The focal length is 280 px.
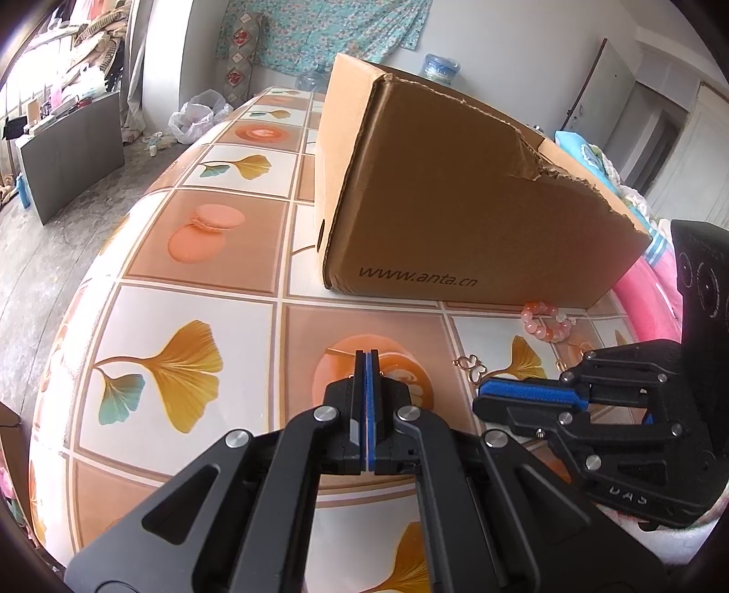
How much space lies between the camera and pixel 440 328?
0.545 ft

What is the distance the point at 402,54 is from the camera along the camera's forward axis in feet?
4.882

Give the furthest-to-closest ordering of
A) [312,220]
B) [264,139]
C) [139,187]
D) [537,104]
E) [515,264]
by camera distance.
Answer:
[537,104] → [139,187] → [264,139] → [312,220] → [515,264]

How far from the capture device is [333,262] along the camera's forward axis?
140 millimetres

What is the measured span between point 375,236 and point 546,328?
15.5 centimetres

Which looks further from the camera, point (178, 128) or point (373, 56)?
point (373, 56)

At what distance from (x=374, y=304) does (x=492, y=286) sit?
0.083 meters

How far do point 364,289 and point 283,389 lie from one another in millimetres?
72

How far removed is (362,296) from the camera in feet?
0.541

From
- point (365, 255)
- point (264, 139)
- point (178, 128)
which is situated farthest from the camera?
point (178, 128)

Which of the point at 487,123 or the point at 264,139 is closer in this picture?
the point at 487,123

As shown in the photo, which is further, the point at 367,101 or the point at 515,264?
the point at 515,264

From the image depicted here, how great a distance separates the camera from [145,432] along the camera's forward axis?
7.8 cm

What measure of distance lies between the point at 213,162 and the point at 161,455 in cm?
24.0

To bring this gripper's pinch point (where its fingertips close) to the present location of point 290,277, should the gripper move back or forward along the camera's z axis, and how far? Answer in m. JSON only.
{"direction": "forward", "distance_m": 0.028}

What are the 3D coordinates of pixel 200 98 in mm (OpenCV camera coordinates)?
(-981, -1129, 1141)

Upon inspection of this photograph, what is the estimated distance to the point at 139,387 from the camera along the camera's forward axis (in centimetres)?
8.8

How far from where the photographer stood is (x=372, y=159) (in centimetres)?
9.8

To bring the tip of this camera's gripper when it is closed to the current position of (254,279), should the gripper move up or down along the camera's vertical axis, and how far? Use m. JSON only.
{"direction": "up", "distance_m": 0.041}

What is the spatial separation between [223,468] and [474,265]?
0.155m

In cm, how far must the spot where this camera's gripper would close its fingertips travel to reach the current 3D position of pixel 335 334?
2.3

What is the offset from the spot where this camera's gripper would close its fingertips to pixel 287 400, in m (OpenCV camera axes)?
(-0.034, 0.013, -0.018)

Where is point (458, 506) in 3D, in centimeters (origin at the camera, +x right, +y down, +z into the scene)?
(2.0, 4.7, 4.5)

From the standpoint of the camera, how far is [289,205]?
0.203m

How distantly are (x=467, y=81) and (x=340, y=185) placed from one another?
92.03 inches

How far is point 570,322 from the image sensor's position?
21.2 centimetres

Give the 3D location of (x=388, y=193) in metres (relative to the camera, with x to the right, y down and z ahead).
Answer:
(0.009, -0.040, 0.111)
